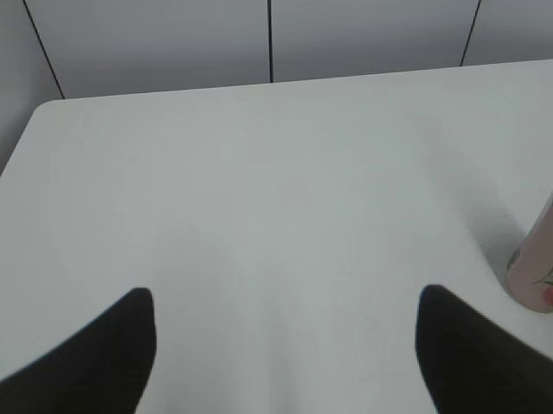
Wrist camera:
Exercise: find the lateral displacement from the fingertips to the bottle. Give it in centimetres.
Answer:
Right 22.8 cm.
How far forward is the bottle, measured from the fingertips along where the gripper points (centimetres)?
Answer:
24.3 cm.
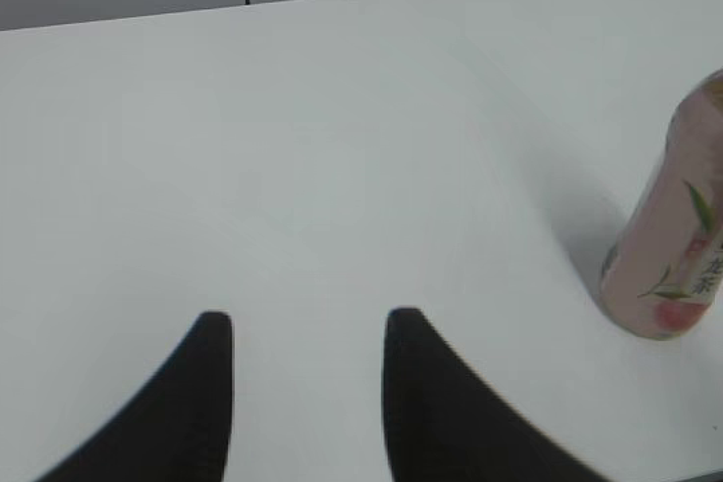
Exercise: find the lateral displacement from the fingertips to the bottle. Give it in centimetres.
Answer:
Right 20.9 cm.
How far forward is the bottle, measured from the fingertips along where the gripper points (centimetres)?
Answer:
24.0 cm.
